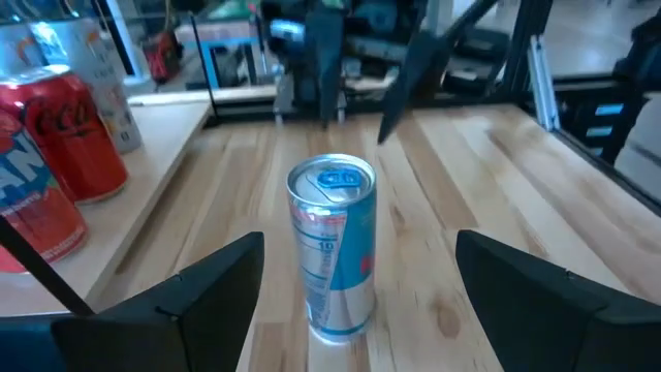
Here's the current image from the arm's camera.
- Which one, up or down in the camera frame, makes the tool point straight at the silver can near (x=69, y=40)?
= up
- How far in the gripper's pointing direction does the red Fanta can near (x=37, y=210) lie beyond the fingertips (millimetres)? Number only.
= 131
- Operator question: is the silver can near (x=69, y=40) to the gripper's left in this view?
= Yes
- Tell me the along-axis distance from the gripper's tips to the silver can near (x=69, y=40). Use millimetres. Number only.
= 283
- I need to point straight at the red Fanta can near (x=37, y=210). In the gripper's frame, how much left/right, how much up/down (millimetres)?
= 233 left and 45 down
